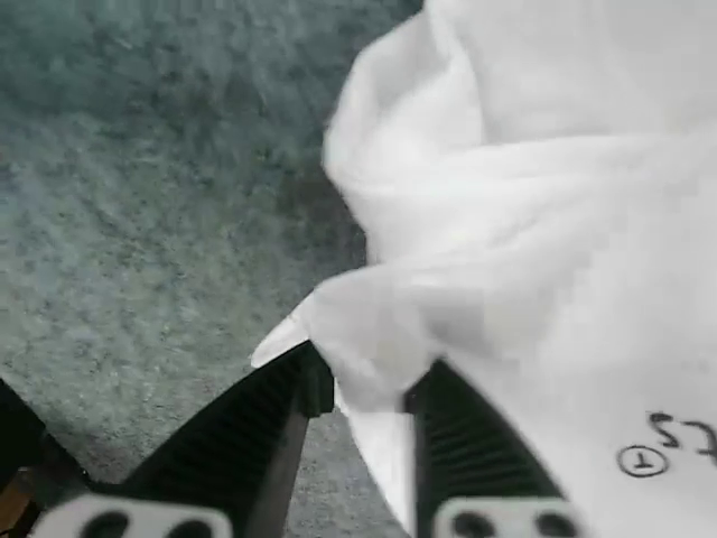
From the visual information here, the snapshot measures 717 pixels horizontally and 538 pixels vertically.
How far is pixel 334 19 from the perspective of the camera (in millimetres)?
98

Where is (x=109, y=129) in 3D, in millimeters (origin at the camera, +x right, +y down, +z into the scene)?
(-60, -32, 116)

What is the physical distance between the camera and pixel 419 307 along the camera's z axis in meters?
0.126

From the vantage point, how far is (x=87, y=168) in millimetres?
122

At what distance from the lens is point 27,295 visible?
15.0 centimetres

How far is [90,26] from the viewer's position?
4.04 inches

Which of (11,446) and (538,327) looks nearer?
(538,327)

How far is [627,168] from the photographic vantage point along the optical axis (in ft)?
0.347

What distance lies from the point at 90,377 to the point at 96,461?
2.12 inches

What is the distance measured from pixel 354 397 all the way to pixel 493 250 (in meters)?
0.050

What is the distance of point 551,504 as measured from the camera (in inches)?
3.02

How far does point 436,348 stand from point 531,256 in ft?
0.112

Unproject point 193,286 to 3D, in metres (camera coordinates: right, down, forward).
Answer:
(-0.049, 0.005, 0.142)

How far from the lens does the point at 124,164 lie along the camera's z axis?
121 millimetres

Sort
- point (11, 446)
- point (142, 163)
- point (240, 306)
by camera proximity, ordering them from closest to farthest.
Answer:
1. point (142, 163)
2. point (240, 306)
3. point (11, 446)

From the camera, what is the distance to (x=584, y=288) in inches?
4.83

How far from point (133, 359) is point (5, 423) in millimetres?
62

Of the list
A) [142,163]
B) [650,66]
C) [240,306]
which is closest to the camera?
[650,66]

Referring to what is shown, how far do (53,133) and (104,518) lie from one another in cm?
8.9

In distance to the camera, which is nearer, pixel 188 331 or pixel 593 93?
pixel 593 93

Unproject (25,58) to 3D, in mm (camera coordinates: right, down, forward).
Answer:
(-74, -45, 107)

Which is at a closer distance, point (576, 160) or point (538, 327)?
point (576, 160)

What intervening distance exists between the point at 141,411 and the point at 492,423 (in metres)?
0.133
